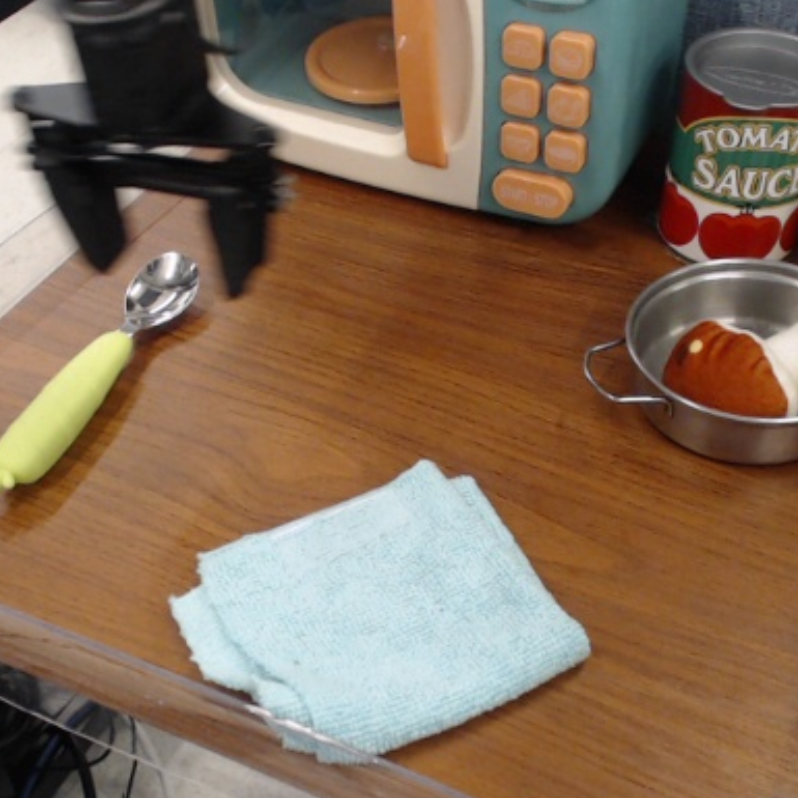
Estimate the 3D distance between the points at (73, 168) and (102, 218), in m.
0.028
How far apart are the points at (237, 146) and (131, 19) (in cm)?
5.2
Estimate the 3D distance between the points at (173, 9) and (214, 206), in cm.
6.5
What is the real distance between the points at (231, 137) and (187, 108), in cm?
2.3
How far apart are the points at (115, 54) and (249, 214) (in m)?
0.067
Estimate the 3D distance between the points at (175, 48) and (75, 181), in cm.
6.6
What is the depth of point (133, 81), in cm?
41.3
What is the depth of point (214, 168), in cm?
44.4
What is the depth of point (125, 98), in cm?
41.9
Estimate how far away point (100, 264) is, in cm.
48.1
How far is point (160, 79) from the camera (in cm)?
41.3
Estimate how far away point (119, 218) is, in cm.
48.6
